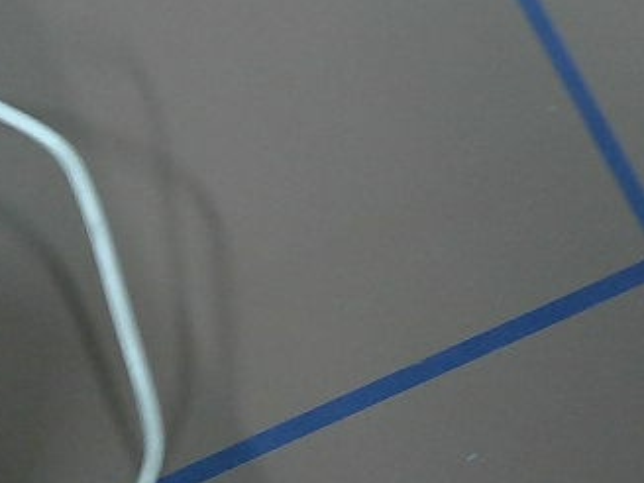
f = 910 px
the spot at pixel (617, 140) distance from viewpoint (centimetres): 46.7
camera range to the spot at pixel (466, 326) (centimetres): 46.6
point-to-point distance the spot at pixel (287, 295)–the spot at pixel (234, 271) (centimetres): 3.0
